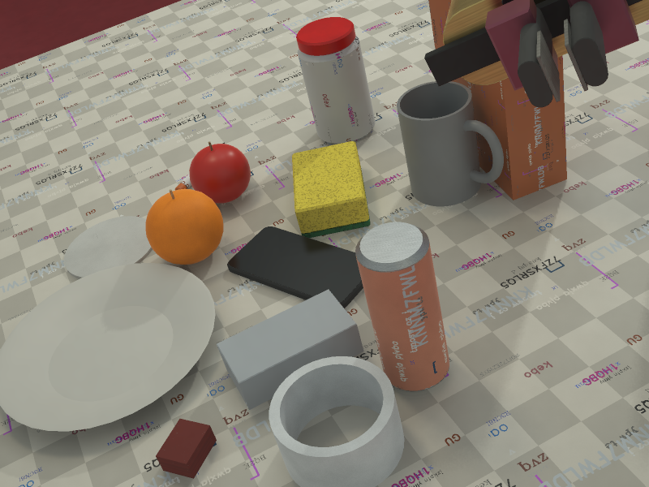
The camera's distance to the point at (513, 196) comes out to 82.2 centimetres.
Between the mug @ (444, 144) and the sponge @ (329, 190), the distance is 12.3 centimetres.
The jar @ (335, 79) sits 91.0 centimetres from the camera.
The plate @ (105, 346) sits 77.8 centimetres from the camera.
